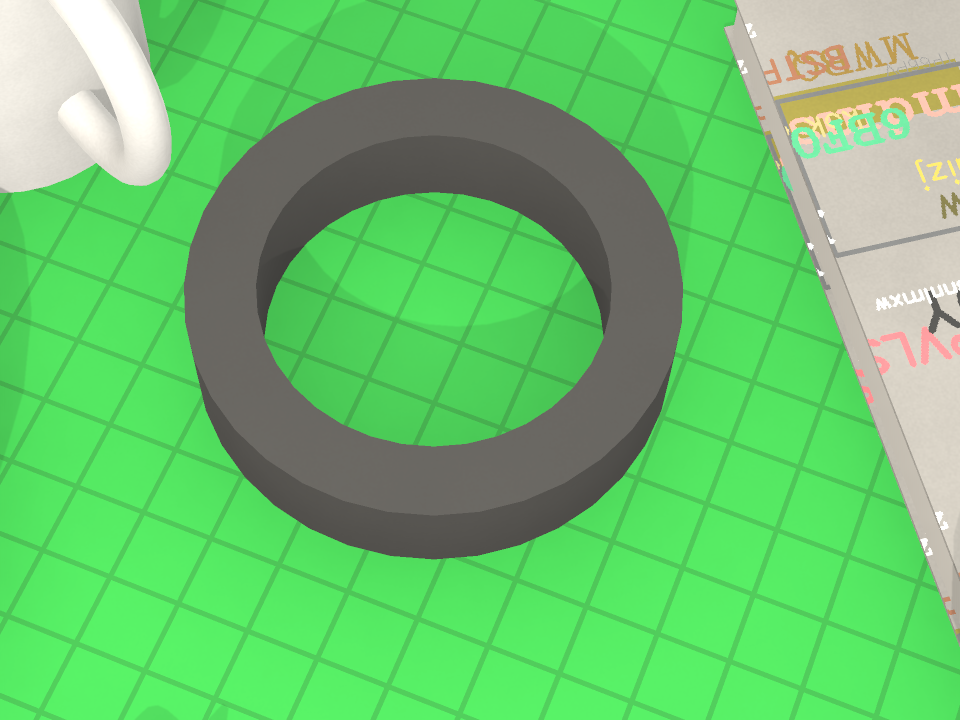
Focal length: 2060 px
Operator: Find the depth of the spot at x=931, y=359.
Robot: 44.4 cm.
Operator: Say how far the spot at x=931, y=359 is from the spot at x=940, y=510.
Robot: 3.5 cm.
Operator: What is the distance between the camera and the spot at x=221, y=256?
Robot: 44.3 cm.
Operator: the spot at x=371, y=306 further than 80 cm from cam
Yes or no?
Robot: No.
Operator: How far is the spot at x=892, y=202 from me, looking through this camera?
Robot: 46.2 cm.
Operator: Find the distance between the spot at x=940, y=510 and the camera.
Robot: 42.8 cm.
